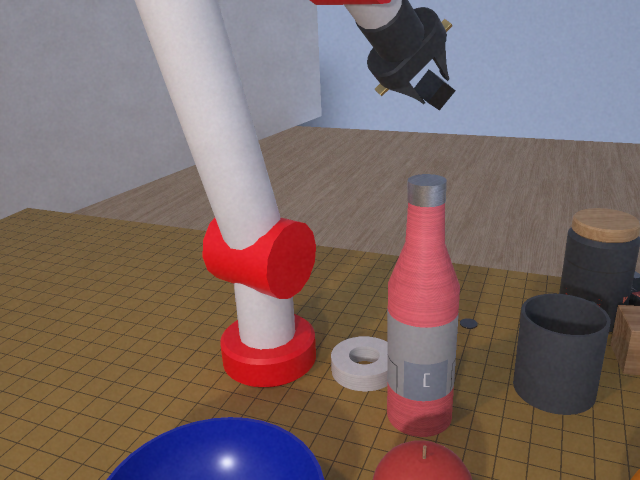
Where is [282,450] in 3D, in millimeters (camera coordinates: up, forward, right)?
(-165, 457, -29)

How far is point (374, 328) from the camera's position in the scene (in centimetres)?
68.6

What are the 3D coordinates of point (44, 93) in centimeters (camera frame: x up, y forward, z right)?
(83.0, 330.6, -156.1)

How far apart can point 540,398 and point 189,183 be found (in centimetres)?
369.4

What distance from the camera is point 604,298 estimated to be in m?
0.632

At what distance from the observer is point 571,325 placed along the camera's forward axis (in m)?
0.578

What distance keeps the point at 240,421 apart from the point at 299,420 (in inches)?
3.72

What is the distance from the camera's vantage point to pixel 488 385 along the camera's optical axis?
58.3 centimetres

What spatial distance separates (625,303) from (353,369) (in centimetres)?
31.4

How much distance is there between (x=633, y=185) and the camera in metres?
3.612

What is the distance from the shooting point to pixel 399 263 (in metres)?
0.480

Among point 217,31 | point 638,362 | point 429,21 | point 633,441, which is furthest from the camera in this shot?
point 429,21

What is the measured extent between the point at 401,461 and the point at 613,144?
4689 millimetres

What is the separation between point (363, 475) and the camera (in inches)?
19.07

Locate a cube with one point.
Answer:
[434,90]

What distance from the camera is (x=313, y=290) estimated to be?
0.777 meters

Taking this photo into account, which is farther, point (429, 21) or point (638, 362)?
point (429, 21)

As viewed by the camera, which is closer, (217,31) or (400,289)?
(217,31)
